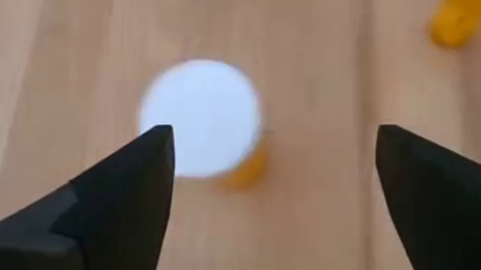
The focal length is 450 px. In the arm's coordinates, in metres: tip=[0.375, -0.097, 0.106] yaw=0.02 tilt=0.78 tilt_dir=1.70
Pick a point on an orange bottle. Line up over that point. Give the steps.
Orange bottle: pixel (204, 122)
Going straight down, the gripper lands at: (282, 207)
Offset right in the image ≈ -0.026 m
Offset up in the image ≈ 0.022 m
Image right, in the arm's axes = (cos(yaw), sin(yaw)) = (cos(0.02), sin(0.02)) = (1.000, 0.020)
Image up, in the arm's axes = (-sin(yaw), cos(yaw)) = (-0.020, 1.000)
Move = offset right * image right + offset up * image up = -0.026 * (1.000, 0.020) + 0.022 * (-0.020, 1.000) = (-0.026, 0.021) m
Goal = tip + move = (0.375, -0.097) + (-0.026, 0.021) = (0.349, -0.076) m
Distance to move = sqrt((-0.026)^2 + 0.021^2) = 0.033 m
Lined up already (within 0.02 m)? 0.033 >= 0.02, so no
